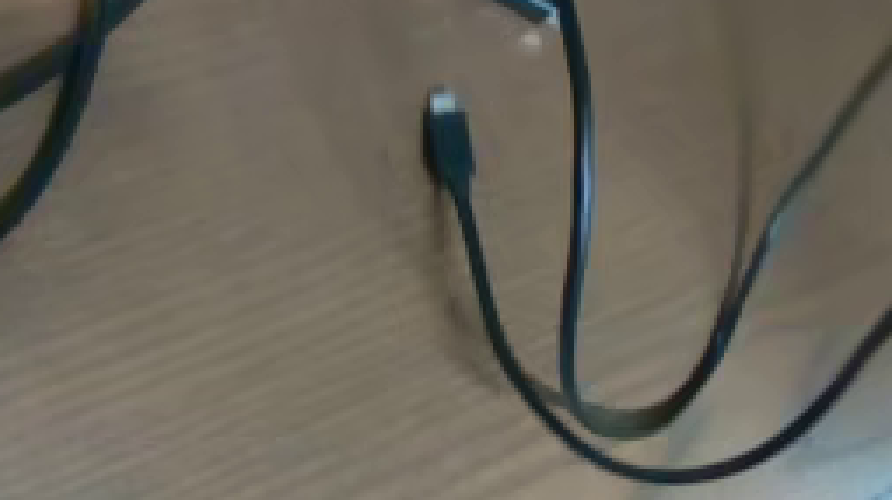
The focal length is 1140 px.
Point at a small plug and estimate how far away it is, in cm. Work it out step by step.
Position in the image: (449, 155)
Edges: (449, 92), (449, 190)
Size in pixels = 190 - 92 = 98 px
True size ~ 3.1 cm
Distance = focal length * true size / size in pixels = 1140 * 3.1 / 98 = 36.1 cm
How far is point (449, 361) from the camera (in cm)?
34.3
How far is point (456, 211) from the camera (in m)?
0.35
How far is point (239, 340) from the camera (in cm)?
30.3
